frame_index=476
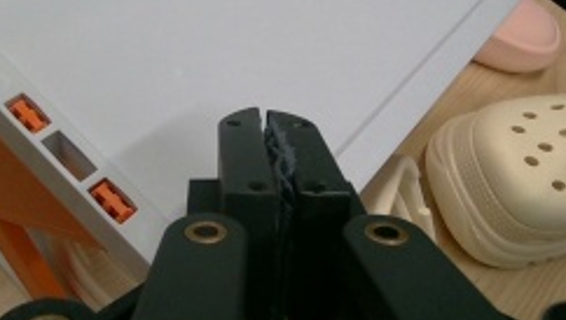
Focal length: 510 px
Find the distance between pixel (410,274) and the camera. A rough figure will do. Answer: Maybe 7 centimeters.
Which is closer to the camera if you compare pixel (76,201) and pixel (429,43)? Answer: Going with pixel (76,201).
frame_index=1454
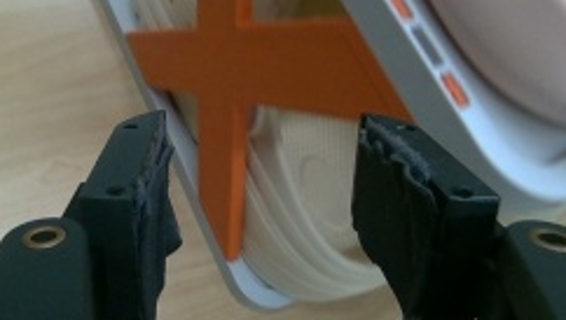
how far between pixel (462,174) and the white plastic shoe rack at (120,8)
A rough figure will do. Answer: Straight line: 26 centimeters.
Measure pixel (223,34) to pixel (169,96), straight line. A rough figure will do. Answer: 9 centimeters
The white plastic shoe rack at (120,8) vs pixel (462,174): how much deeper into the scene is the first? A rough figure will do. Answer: 21 centimeters, approximately.
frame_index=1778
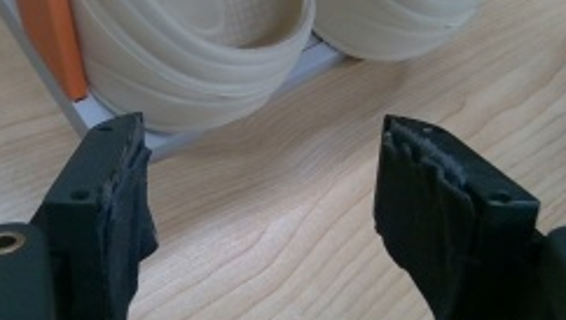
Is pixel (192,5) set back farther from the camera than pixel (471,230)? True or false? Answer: True
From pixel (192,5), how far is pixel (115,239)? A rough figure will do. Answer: It's about 13 centimeters.
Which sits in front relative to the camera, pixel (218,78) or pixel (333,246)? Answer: Pixel (218,78) is closer.
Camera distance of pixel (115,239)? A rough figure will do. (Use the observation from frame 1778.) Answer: Roughly 8 centimeters.
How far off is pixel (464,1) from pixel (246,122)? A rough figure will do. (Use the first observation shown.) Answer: Best guess: 11 centimeters.
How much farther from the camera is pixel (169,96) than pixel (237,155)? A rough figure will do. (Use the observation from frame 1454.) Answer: About 6 centimeters.
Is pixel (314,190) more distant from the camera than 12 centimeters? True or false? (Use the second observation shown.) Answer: True
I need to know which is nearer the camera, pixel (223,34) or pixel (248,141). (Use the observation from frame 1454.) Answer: Pixel (223,34), it seems.
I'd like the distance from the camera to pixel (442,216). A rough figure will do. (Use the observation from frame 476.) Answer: Depth: 34 centimeters.
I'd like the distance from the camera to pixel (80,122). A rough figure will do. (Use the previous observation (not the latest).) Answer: 26 centimeters.
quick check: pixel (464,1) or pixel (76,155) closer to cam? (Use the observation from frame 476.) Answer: Pixel (76,155) is in front.
